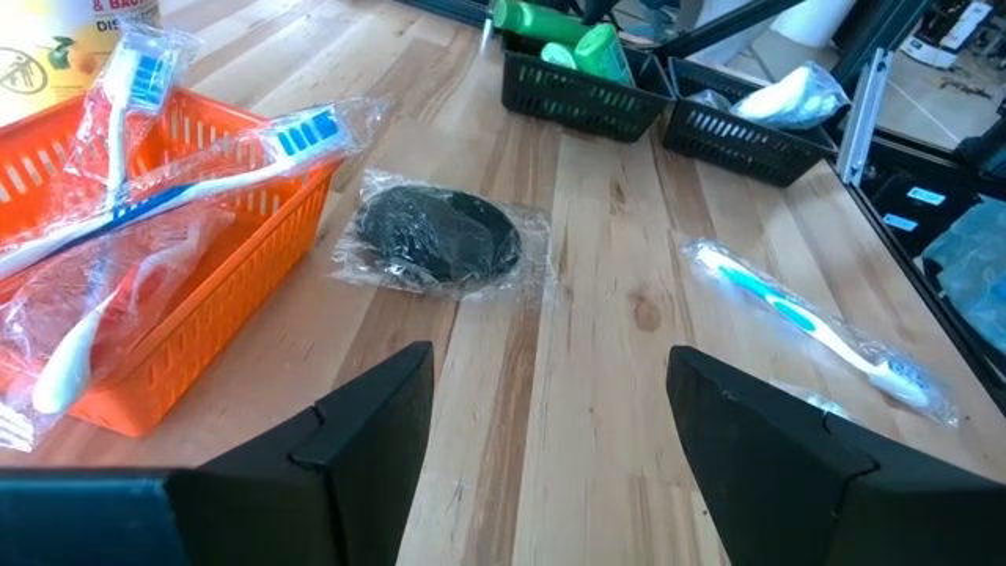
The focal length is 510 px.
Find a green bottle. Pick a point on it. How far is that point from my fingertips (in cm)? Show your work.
Where the fingertips would meet: pixel (553, 375), depth ≈ 11.0 cm
Green bottle: pixel (599, 54), depth ≈ 41.4 cm
Forward = object depth − fingertip depth = 41.4 − 11.0 = 30.4 cm
Right of the fingertips ≈ 6.6 cm
Down from the fingertips ≈ -20.9 cm
Straight-line distance = √(forward² + right² + down²) = √(30.4² + 6.6² + (-20.9)²) = 37.5 cm
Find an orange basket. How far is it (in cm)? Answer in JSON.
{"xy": [253, 253], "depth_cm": 19.7}
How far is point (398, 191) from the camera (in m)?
0.313
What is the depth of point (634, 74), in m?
0.508
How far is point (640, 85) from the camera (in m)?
0.497
